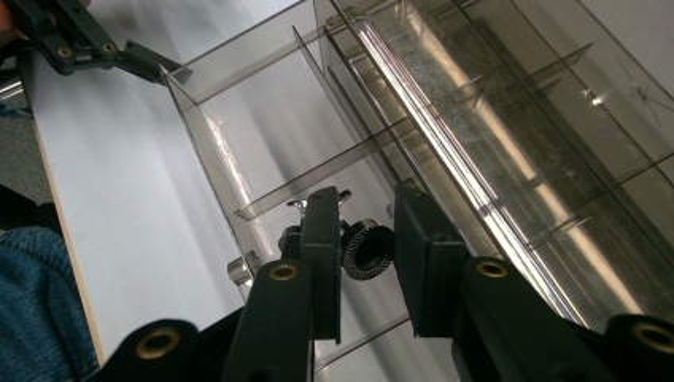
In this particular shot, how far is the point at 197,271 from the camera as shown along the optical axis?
0.745 ft

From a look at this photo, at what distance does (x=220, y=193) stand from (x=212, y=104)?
14.0 centimetres

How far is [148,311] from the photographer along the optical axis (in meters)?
0.222

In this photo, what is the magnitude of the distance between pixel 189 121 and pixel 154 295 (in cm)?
13.1

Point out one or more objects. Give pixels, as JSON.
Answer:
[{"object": "small black knurled wheel", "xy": [369, 253]}]

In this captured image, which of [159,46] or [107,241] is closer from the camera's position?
[107,241]

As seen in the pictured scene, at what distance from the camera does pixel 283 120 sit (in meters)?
0.254

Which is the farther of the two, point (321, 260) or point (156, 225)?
point (156, 225)

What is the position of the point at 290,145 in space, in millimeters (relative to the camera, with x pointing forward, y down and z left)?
(248, -32, 33)

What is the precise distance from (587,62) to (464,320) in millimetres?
208

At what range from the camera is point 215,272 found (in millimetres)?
226

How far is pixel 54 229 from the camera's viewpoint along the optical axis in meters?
0.351

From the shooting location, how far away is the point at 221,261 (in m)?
0.228

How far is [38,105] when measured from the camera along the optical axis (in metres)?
0.270

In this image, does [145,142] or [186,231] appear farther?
[145,142]

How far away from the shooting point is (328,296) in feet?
0.243

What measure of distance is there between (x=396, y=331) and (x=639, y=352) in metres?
0.168

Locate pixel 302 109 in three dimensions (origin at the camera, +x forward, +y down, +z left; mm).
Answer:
(256, -60, 25)
